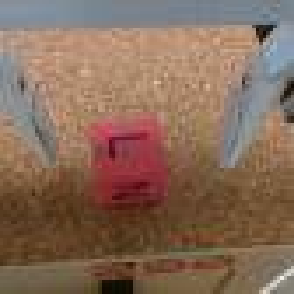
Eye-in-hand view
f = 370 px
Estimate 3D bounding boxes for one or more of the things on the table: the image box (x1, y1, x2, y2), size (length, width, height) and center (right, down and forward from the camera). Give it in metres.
- red letter cube: [91, 116, 168, 206], [0.035, 0.033, 0.035], [-0.010, 0.009, 0.194] m

